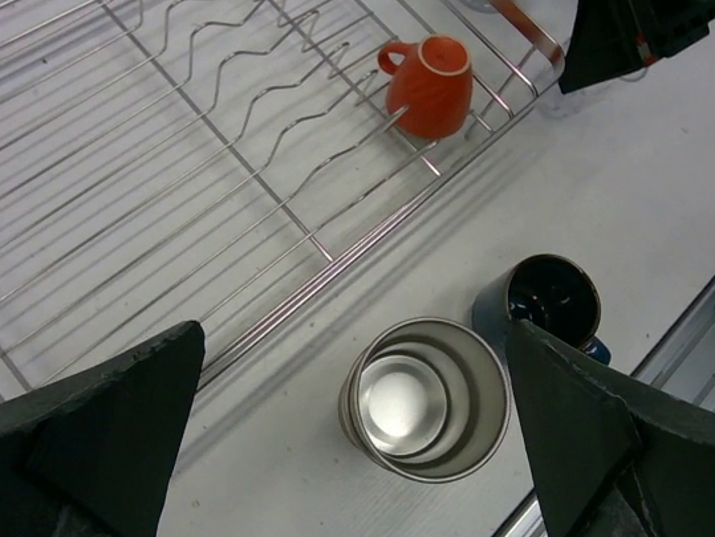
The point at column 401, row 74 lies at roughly 0.37 m from the camera.
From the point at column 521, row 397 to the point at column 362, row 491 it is 0.24 m.
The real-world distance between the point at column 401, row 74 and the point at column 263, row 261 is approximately 0.17 m.
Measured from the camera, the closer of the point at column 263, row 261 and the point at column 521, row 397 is the point at column 521, row 397.
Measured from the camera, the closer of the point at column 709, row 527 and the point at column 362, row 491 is the point at column 709, row 527.
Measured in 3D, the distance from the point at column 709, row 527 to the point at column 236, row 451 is 0.31 m.
